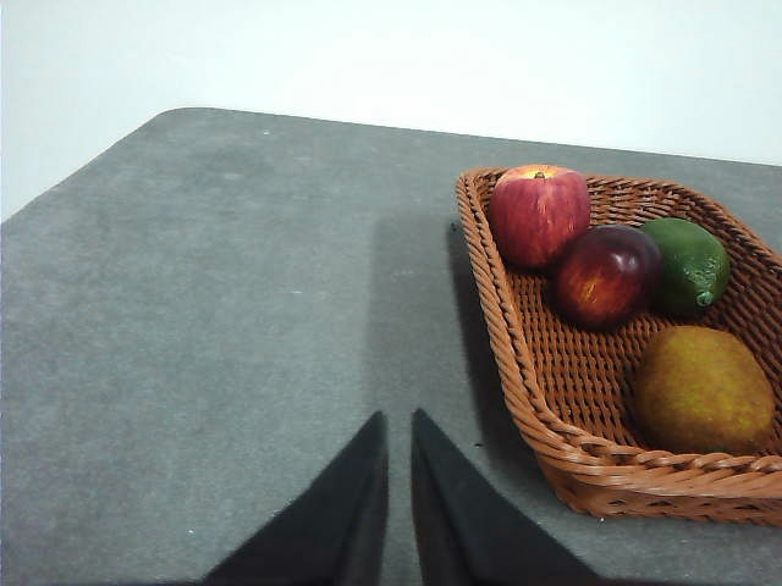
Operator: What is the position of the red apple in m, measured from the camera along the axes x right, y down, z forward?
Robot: (0.090, -0.052, 0.365)
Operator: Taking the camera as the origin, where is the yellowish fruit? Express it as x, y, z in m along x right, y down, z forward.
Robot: (0.133, 0.043, 0.245)
